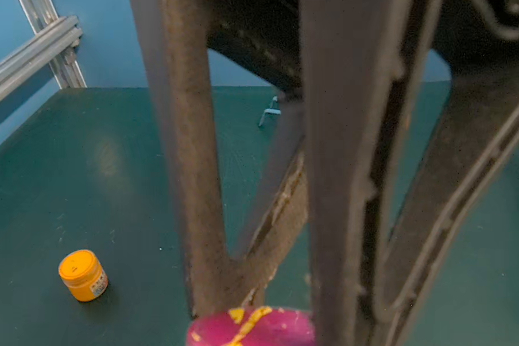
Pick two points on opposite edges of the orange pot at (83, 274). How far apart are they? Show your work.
Real span ≈ 4.5 cm
Edges: (70, 253), (97, 298)
Span in the image = √((97 - 70)² + (298 - 253)²) = 52 px
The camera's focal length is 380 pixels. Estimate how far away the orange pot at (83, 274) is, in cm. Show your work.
Depth = focal length · real span / span in the image = 380 · 4.5 / 52 = 32.9 cm
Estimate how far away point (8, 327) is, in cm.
34.3
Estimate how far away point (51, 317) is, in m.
0.345
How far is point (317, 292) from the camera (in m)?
0.065
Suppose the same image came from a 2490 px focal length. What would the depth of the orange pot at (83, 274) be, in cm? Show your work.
Depth = focal length · real span / span in the image = 2490 · 4.5 / 52 = 215.5 cm
